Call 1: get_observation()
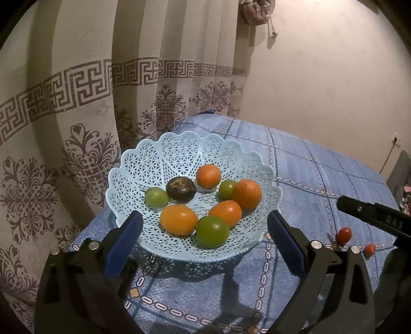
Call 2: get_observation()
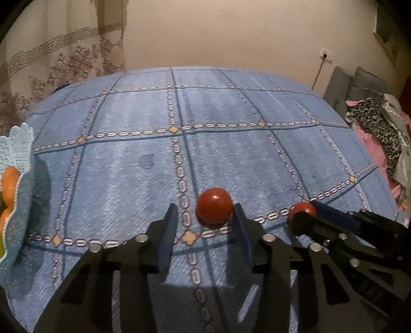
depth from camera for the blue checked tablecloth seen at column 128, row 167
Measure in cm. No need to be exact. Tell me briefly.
About 15 cm from the camera.
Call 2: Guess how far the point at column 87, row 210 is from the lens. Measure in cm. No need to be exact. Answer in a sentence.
I'd say 11 cm.
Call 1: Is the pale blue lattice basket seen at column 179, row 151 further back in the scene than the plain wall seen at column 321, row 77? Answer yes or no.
No.
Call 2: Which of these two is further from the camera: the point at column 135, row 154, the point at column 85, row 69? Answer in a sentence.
The point at column 85, row 69 is deeper.
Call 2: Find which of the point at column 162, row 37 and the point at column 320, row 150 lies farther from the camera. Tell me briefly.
Looks like the point at column 162, row 37.
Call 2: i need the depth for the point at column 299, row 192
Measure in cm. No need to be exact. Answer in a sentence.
I'd estimate 16 cm.
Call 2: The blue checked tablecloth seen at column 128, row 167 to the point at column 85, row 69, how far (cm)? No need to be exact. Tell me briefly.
~60 cm
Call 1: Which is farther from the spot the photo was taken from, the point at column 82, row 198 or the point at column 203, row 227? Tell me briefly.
The point at column 82, row 198, I'd say.
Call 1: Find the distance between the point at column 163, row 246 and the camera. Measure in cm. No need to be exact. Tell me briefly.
Depth: 14 cm.
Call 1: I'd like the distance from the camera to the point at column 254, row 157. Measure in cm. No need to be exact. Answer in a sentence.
It's roughly 24 cm from the lens.
